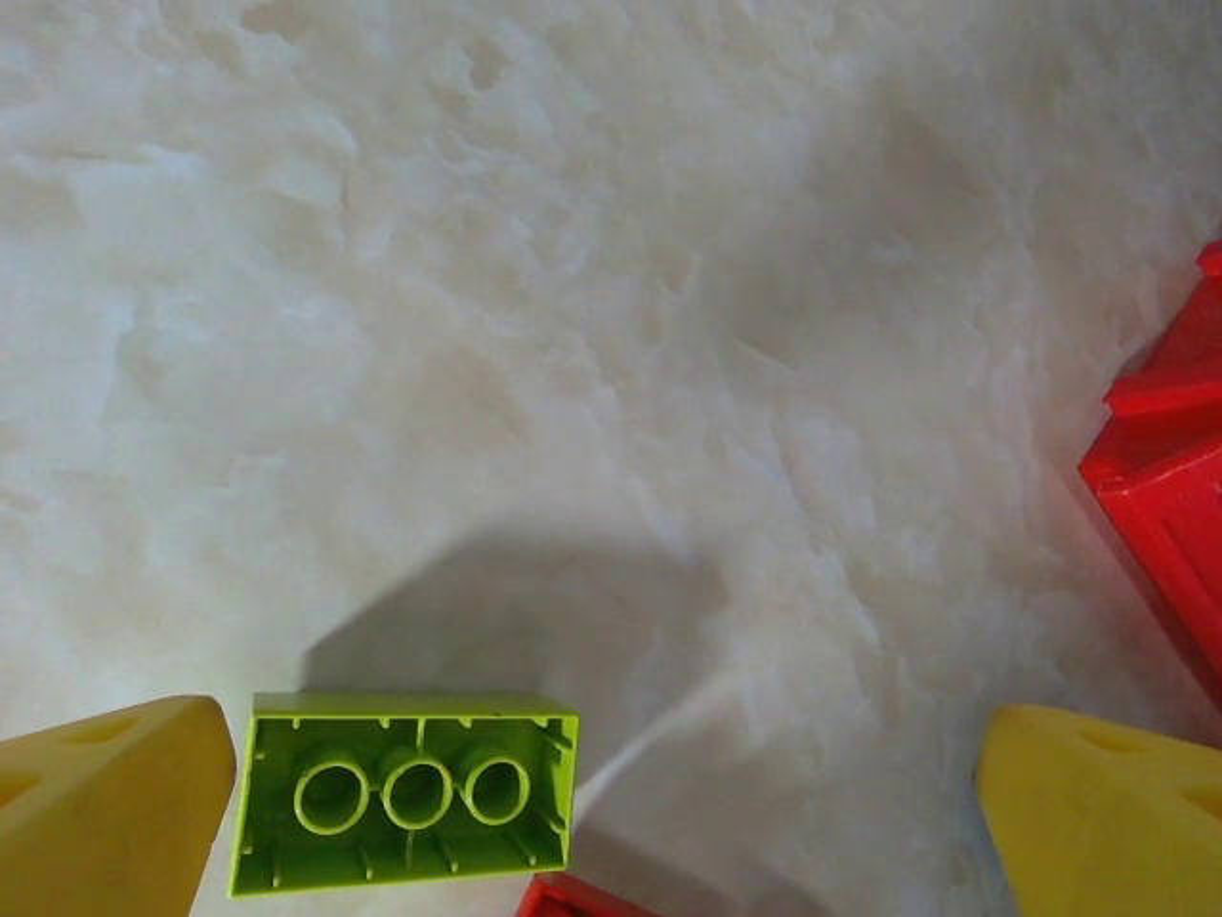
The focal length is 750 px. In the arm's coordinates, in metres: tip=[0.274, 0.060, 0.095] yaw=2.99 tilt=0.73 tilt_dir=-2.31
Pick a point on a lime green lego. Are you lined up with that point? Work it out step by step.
Lime green lego: at (367, 788)
Spot straight below the gripper: (436, 659)
Error right in the picture ≈ -0.018 m
Error up in the picture ≈ -0.021 m
Picture right, in the arm's axes = (cos(yaw), sin(yaw)) = (cos(2.99), sin(2.99)) = (-0.989, 0.151)
Picture up, in the arm's axes = (-sin(yaw), cos(yaw)) = (-0.151, -0.989)
Move = error right × picture right + error up × picture up = -0.018 × (-0.989, 0.151) + (-0.021) × (-0.151, -0.989) = (0.021, 0.018) m
New position = tip + move = (0.274, 0.060) + (0.021, 0.018) = (0.295, 0.078) m
Distance to move = √(0.021² + 0.018²) = 0.028 m
Lined up (within 0.02 m)? 0.028 ≥ 0.02, so no
